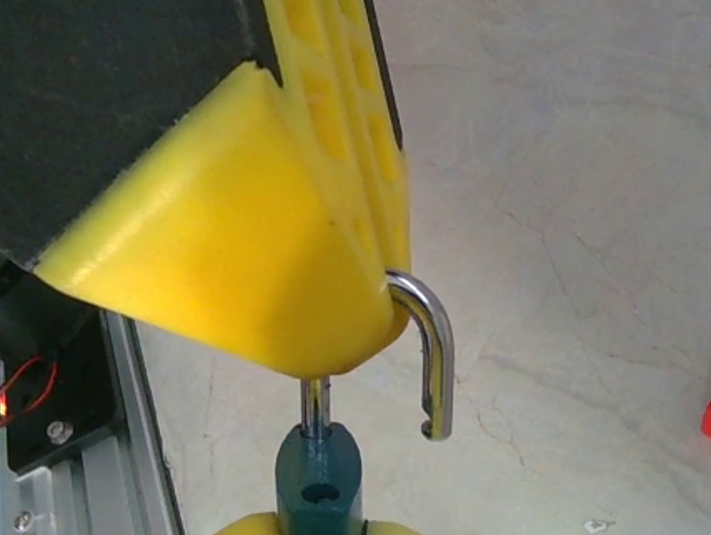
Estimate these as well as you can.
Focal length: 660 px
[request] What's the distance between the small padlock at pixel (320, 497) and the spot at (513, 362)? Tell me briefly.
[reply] About 24.9 cm.
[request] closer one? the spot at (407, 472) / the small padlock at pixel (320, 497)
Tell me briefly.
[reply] The nearer one is the small padlock at pixel (320, 497).
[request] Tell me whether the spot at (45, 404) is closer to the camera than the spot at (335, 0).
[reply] no
